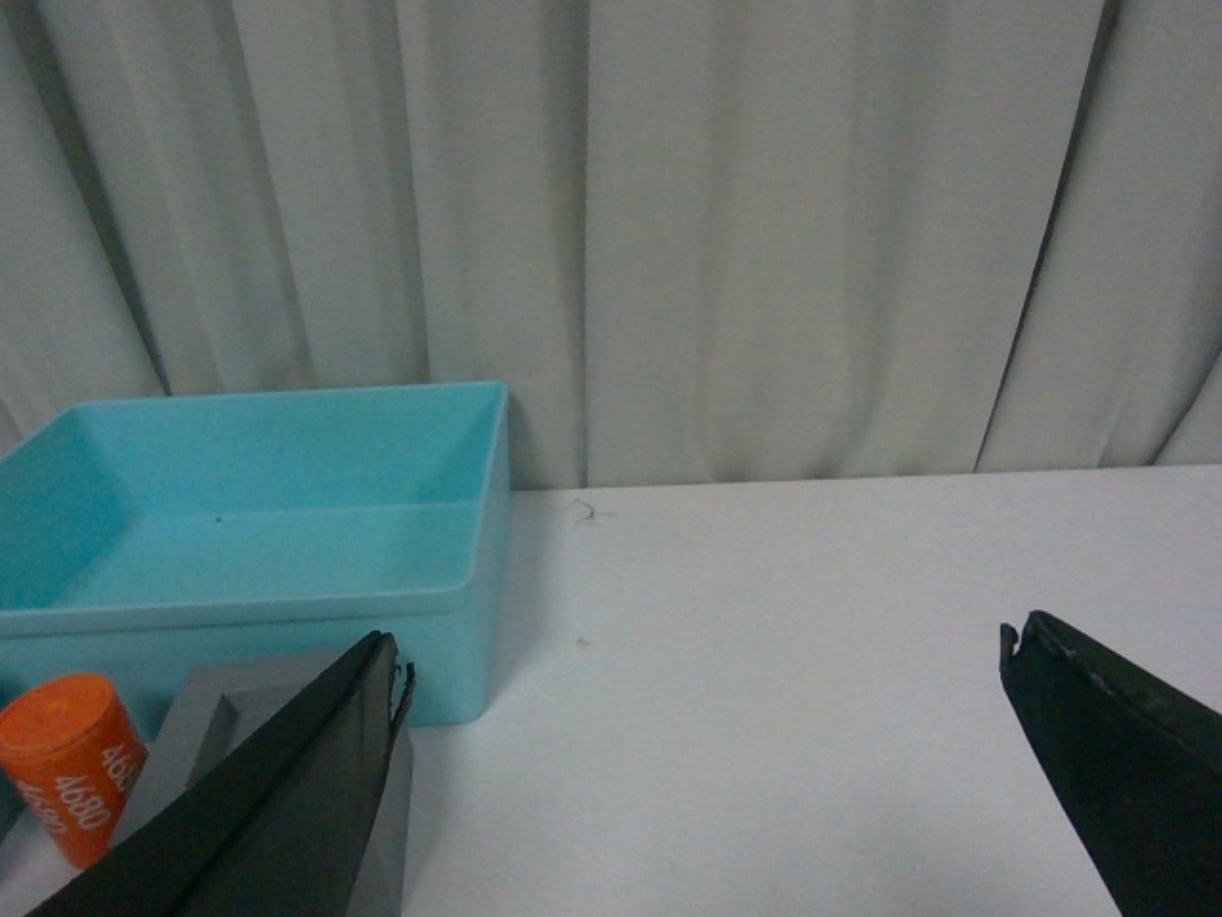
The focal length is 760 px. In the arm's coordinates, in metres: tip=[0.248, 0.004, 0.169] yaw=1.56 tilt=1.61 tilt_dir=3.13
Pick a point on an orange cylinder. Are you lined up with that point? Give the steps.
Orange cylinder: pixel (73, 755)
Where the gripper would land if lowered vertically: below the image
Error right in the image ≈ -0.239 m
Error up in the image ≈ 0.143 m
Image right, in the arm's axes = (cos(yaw), sin(yaw)) = (cos(1.56), sin(1.56)) = (0.011, 1.000)
Image up, in the arm's axes = (-sin(yaw), cos(yaw)) = (-1.000, 0.011)
Move = error right * image right + error up * image up = -0.239 * (0.011, 1.000) + 0.143 * (-1.000, 0.011) = (-0.146, -0.237) m
New position = tip + move = (0.248, 0.004) + (-0.146, -0.237) = (0.102, -0.233) m
Length of the move = sqrt((-0.146)^2 + (-0.237)^2) = 0.278 m
Lined up (within 0.02 m)? 0.278 >= 0.02, so no
